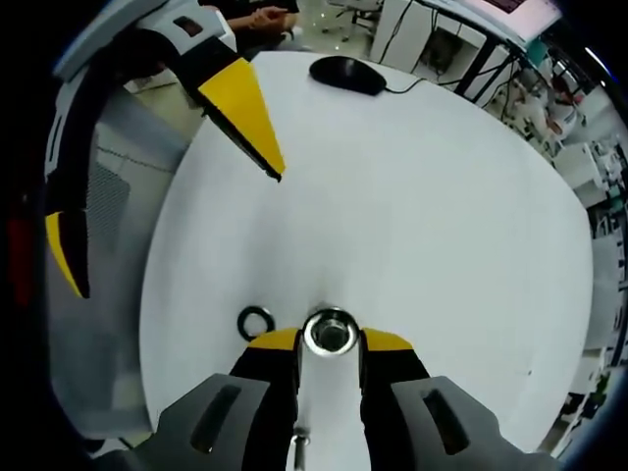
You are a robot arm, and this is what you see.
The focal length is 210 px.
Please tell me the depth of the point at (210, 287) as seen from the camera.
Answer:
0.173 m
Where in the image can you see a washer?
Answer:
(330, 332)
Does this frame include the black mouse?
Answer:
Yes
